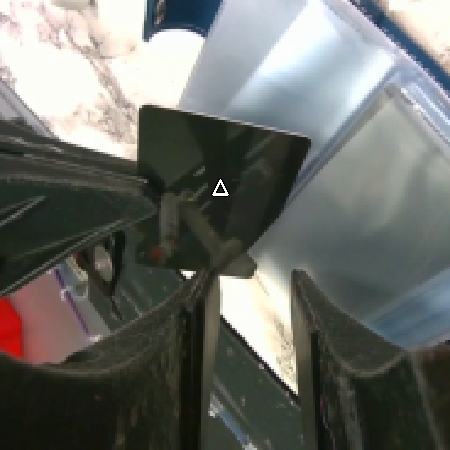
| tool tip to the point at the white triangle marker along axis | 2.2cm |
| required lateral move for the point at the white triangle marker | left |
